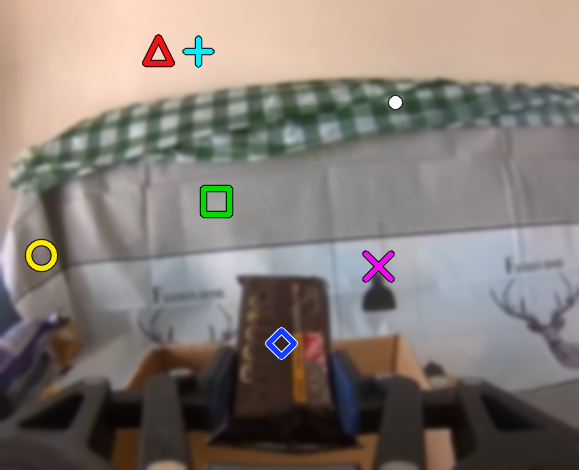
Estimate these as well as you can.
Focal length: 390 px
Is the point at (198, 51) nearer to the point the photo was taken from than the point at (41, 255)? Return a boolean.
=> false
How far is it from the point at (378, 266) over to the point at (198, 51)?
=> 60.2 cm
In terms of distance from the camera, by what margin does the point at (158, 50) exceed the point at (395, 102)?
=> 14.6 cm
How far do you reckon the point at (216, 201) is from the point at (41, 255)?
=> 34.5 cm
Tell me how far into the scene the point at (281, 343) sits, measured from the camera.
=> 13.7 cm
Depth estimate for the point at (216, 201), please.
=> 67.6 cm
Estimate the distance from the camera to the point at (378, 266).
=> 65.3 cm
